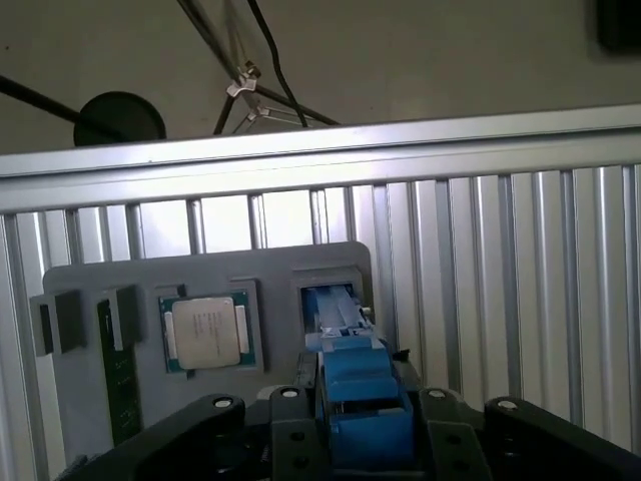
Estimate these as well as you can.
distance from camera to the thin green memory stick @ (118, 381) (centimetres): 22.9
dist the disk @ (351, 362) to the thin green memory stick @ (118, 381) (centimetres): 18.1
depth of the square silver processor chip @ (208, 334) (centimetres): 23.2
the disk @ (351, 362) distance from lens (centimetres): 11.0
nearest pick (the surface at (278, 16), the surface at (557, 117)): surface at (557, 117)
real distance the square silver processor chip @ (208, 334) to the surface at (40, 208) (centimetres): 13.8
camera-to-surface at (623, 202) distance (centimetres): 25.1
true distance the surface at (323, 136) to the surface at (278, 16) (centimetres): 96.0
